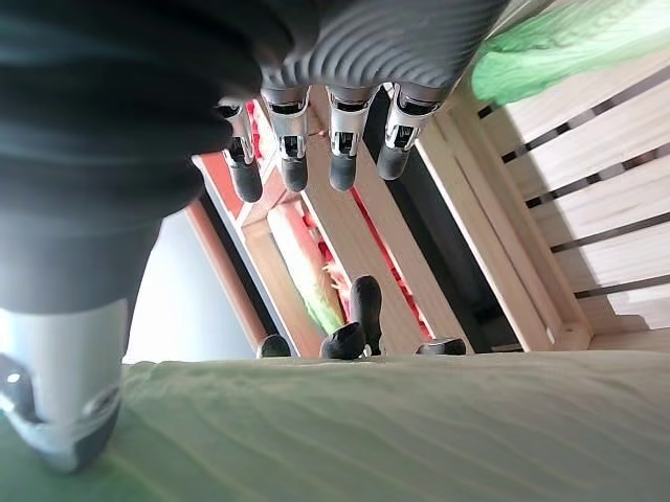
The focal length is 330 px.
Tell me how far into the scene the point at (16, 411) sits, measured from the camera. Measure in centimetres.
6.2 cm

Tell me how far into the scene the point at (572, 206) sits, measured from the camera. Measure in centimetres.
47.3 cm

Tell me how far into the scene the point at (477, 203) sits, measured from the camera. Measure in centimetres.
48.5 cm

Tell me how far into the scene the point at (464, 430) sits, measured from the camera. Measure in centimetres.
9.5 cm

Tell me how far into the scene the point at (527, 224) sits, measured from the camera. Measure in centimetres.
51.4 cm

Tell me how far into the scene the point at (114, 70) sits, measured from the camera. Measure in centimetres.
4.6 cm

